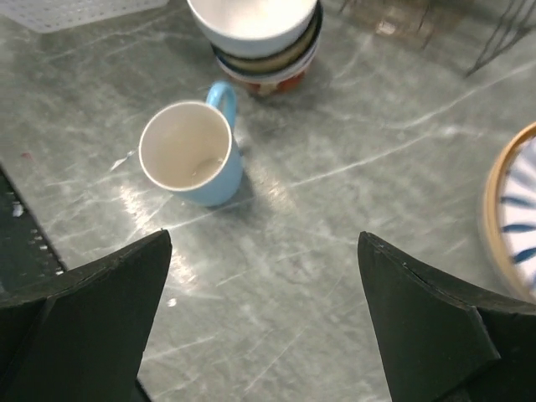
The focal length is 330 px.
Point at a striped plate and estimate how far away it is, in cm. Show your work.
Position in the image: (508, 211)
Opposite edges: (509, 143), (509, 286)
Size in the image = 286 - 143 = 143 px
Actual size ≈ 13.0 cm
Distance from the camera = focal length * actual size / size in the image = 330 * 13.0 / 143 = 30.0 cm
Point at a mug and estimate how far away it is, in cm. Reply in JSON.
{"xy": [188, 152], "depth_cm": 34.2}
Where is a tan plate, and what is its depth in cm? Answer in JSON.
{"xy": [499, 253], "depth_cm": 28.6}
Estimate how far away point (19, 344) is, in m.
0.063
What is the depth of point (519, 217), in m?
0.294
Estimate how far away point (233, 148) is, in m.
0.286
